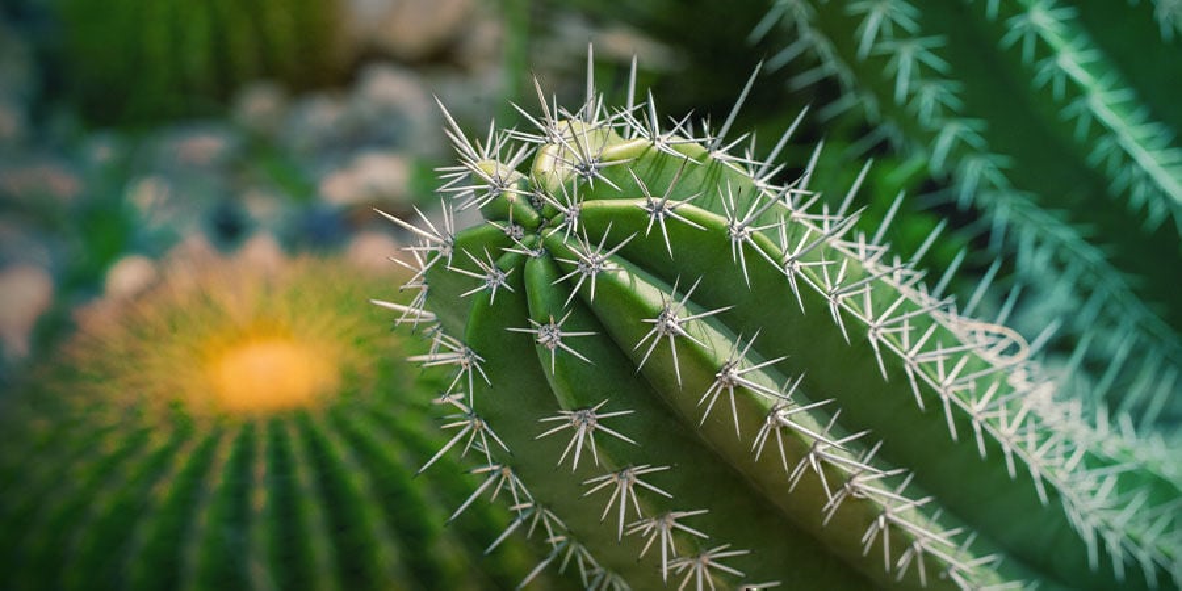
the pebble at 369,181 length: 2.6 inches
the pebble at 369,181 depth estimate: 42.9 inches
